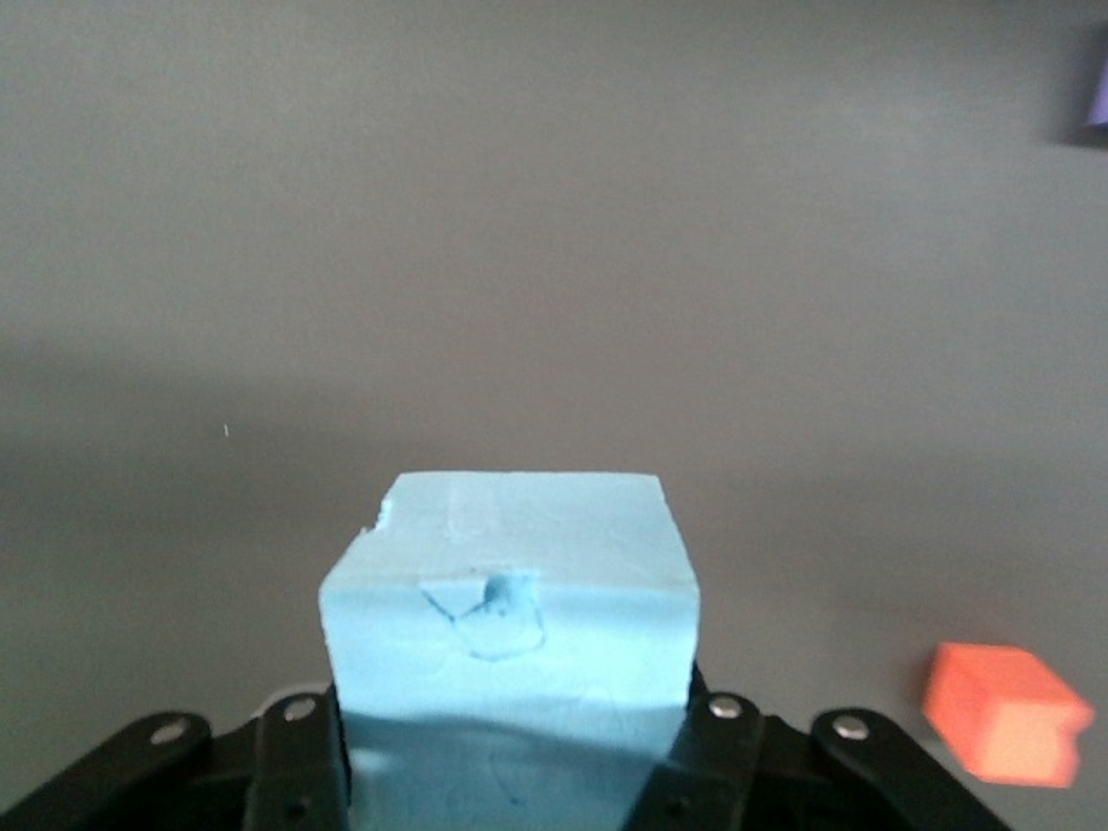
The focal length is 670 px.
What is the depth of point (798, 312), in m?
0.42
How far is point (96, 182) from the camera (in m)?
0.41
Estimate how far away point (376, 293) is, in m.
0.42
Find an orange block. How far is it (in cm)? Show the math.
Position in the image: (1001, 710)
Edges: (992, 781), (1023, 650)
Span in pixels = sqrt((1023 - 992)^2 + (781 - 650)^2) = 135 px
Physical span ≈ 9.3 cm
Depth = focal length * physical span / span in pixels = 670 * 9.3 / 135 = 46.2 cm
